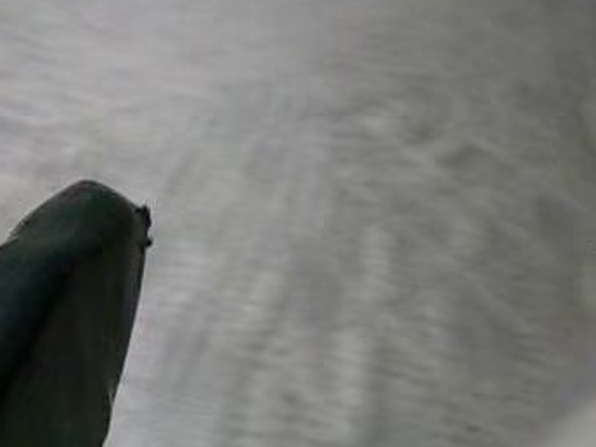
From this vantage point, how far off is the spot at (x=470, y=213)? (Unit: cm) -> 70.6 centimetres
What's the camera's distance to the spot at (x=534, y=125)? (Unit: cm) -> 84.8 centimetres
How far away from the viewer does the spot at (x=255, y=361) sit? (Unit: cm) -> 54.4 centimetres
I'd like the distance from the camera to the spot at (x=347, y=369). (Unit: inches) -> 21.4 inches
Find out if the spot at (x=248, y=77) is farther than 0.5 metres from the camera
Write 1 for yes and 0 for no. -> 1
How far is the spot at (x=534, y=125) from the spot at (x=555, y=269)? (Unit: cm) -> 25.8 centimetres
